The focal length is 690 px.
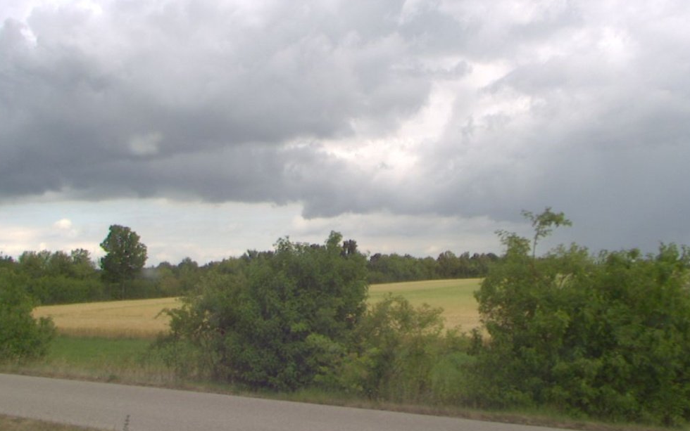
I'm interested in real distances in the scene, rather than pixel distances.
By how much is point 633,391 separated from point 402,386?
3.31m

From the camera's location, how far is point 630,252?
362 inches

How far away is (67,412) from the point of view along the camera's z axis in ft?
26.8

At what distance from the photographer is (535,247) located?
906 cm

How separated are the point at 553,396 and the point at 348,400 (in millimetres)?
2634

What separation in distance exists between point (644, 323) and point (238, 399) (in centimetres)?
521

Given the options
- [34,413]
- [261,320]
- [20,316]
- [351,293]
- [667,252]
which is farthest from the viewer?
[20,316]

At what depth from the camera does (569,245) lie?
30.5 ft

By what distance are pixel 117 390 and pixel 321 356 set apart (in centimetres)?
306

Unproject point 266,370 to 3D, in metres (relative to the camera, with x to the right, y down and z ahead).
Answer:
(-1.21, 2.29, 10.44)

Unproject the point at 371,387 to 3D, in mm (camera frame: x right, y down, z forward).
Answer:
(369, 2337, 9638)

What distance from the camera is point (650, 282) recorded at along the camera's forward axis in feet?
28.4

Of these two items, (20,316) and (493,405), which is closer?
(493,405)

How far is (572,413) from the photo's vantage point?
26.9 feet

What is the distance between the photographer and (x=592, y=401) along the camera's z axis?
827 cm

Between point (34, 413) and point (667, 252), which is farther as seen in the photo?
point (667, 252)

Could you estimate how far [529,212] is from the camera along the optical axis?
9.02 meters

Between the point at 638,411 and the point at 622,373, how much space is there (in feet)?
1.50

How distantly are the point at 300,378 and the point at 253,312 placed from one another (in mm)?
1234

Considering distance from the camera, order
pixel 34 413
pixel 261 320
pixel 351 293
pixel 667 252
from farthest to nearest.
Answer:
pixel 351 293 → pixel 261 320 → pixel 667 252 → pixel 34 413

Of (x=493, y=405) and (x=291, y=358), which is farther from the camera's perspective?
(x=291, y=358)

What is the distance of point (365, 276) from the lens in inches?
453

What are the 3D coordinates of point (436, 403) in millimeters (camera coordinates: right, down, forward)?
(1267, 2528, 9516)
